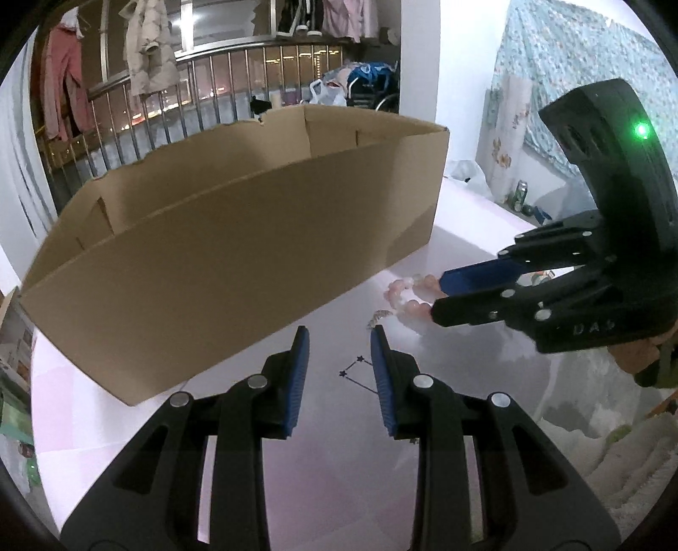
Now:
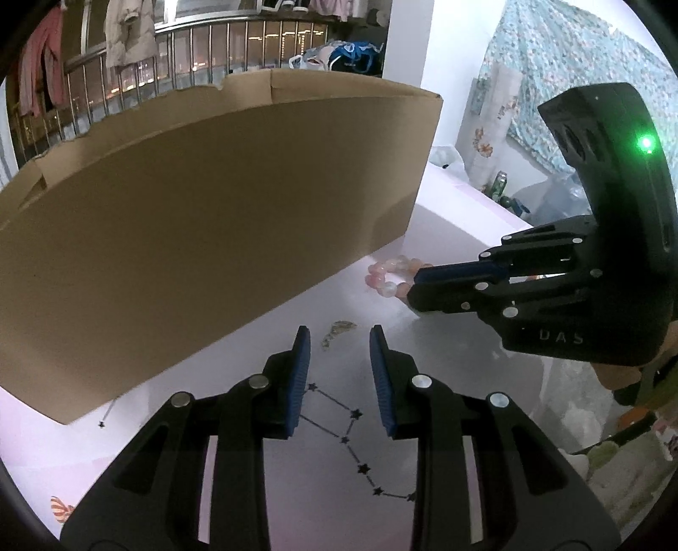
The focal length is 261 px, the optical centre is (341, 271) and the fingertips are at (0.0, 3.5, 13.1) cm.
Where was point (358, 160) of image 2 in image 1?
[378, 190]
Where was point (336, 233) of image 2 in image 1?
[361, 250]
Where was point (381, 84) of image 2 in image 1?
[395, 120]
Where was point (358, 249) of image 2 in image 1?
[380, 263]
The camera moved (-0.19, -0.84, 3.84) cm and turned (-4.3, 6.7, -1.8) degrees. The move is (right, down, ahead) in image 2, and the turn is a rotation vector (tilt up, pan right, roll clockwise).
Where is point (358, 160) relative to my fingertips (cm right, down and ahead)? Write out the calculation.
In image 1: (378, 190)
Lens distortion: too large to triangulate
Estimated depth ≈ 11.3 cm
Right of the camera ≈ 0.8 cm
Down from the camera ≈ -5.1 cm
Offset = (right, down, depth) - fingertips = (0.8, -5.1, 11.3) - (0.0, 3.5, 13.1) = (0.8, -8.6, -1.8) cm
Between the fingers? no
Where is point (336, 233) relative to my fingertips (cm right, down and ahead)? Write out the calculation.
In image 1: (361, 250)
Lens distortion: small
Corrected for the turn = (361, 250) rotated by (4.3, -6.7, 1.8) degrees = (331, 230)
Disparity in x = 331 - 336 = -5 px, too small to triangulate
Estimated depth ≈ 14.0 cm
Right of the camera = (x - centre x) · depth / focal length = (336 - 341) · 14.0 / 261 = -0.3 cm
Down from the camera = (y - centre y) · depth / focal length = (233 - 271) · 14.0 / 261 = -2.0 cm
Offset = (right, down, depth) - fingertips = (-0.3, -2.0, 14.0) - (0.0, 3.5, 13.1) = (-0.3, -5.5, 0.9) cm
Between the fingers? no
